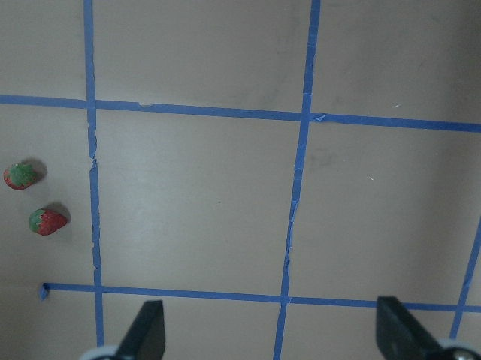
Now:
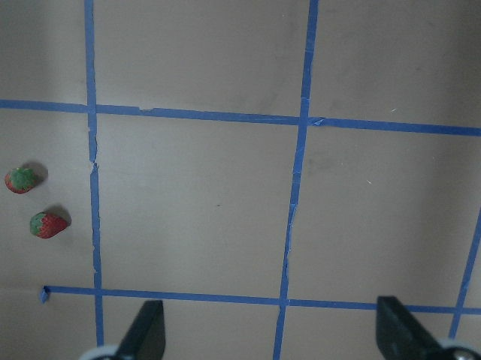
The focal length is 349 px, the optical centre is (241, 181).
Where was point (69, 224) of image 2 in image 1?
[69, 221]
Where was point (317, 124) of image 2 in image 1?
[319, 120]
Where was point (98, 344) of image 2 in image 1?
[98, 344]
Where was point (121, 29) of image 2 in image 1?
[120, 23]
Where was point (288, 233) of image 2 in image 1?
[289, 230]
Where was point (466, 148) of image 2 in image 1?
[469, 145]
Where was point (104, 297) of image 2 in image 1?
[104, 294]
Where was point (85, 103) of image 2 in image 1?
[84, 99]
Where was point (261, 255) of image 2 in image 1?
[262, 252]
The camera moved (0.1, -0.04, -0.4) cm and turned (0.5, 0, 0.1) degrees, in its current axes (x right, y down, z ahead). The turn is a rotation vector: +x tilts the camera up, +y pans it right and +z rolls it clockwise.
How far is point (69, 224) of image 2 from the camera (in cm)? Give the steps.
Same point in image 1: (69, 221)
Lens distortion: small
Without the rotation = (69, 221) rotated by (-0.5, 0, -0.1) degrees = (69, 224)
Disparity in x = 69 - 69 = 0 px, too small to triangulate
Depth by eye: about 43.2 cm
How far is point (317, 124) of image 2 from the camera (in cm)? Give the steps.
Same point in image 1: (319, 120)
Lens distortion: small
Without the rotation = (319, 120) rotated by (-0.5, 0, -0.1) degrees = (319, 123)
Disparity in x = 319 - 317 = 2 px, too small to triangulate
Depth by eye: about 40.2 cm
